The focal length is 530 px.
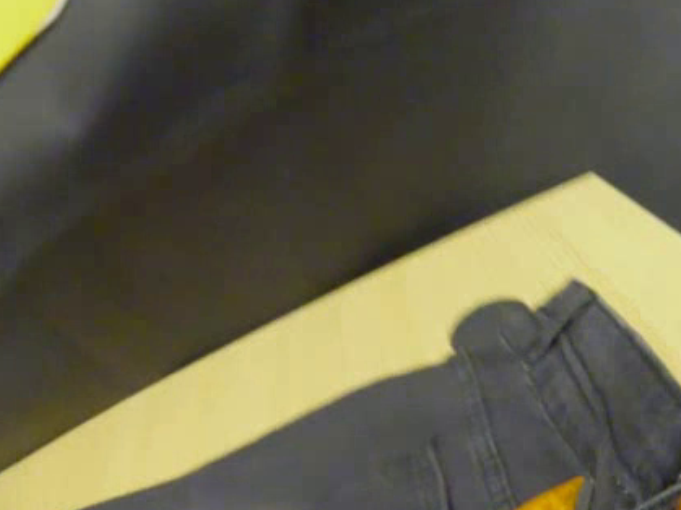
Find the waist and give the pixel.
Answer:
(616, 434)

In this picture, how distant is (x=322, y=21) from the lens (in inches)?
12.48

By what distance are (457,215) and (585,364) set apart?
8.47 inches

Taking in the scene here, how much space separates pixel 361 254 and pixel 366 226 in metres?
0.03

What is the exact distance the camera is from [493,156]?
355 millimetres

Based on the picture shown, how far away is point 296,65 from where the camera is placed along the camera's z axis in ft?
1.09

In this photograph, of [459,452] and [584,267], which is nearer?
[459,452]

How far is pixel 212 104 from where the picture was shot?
34.7 cm

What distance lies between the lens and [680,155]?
34.0 cm

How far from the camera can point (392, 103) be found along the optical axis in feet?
1.12

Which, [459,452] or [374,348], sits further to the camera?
[374,348]

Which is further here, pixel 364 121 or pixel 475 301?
pixel 364 121

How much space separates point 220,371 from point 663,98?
421 millimetres

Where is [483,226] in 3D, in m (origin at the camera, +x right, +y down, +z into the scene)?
(0.104, -0.023, 0.368)

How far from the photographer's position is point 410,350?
288 mm

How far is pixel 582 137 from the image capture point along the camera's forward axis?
0.34m

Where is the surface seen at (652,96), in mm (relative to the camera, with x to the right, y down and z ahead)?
(219, -140, 320)

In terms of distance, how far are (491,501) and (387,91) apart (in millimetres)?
282
